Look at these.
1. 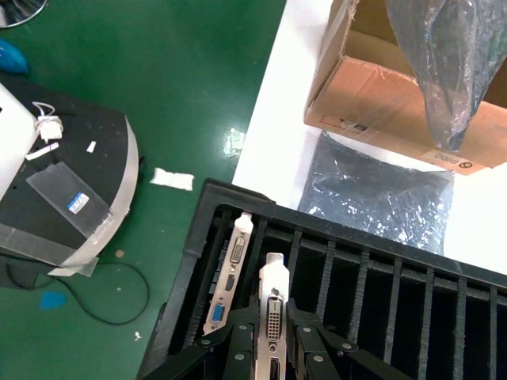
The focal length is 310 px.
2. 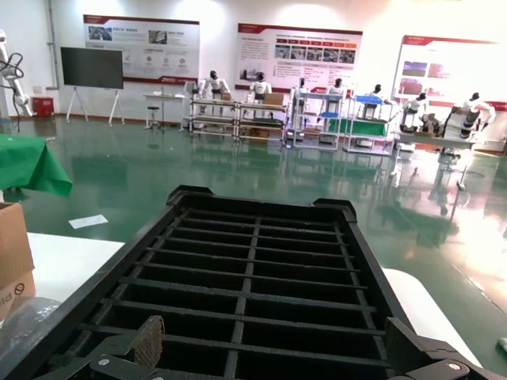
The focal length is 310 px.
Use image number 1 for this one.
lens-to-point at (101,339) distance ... 0.979 metres
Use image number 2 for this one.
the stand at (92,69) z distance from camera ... 6.340 metres
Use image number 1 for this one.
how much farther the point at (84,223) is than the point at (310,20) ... 0.232 metres
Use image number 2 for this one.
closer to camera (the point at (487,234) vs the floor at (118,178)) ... The point at (487,234)
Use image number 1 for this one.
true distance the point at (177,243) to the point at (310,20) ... 0.815 metres
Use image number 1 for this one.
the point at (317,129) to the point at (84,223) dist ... 0.660 metres
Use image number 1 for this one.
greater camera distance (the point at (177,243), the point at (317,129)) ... The point at (177,243)
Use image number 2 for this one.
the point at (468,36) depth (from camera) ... 5.869 metres
